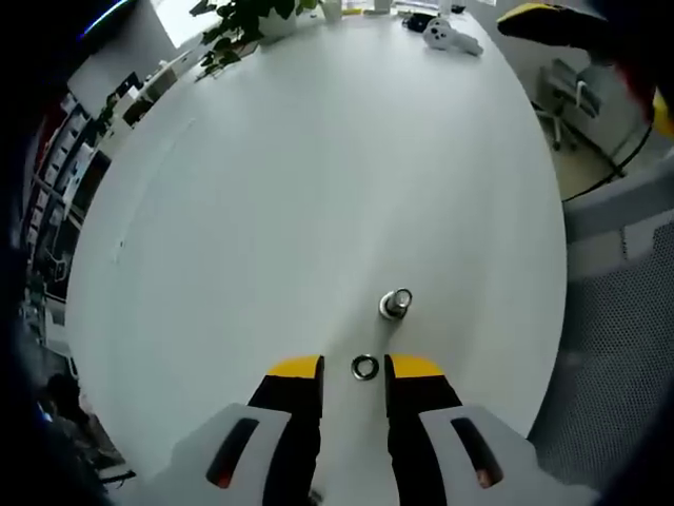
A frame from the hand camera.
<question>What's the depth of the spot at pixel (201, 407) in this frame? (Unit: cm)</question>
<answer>14.6 cm</answer>
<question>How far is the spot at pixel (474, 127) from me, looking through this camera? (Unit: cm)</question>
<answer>20.1 cm</answer>
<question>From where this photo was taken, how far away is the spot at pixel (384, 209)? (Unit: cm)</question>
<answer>18.1 cm</answer>
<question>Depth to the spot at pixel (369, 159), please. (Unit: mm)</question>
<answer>199 mm</answer>
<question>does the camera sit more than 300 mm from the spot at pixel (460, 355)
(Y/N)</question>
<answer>N</answer>
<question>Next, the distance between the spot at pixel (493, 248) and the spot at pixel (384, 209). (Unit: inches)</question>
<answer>3.9 in</answer>
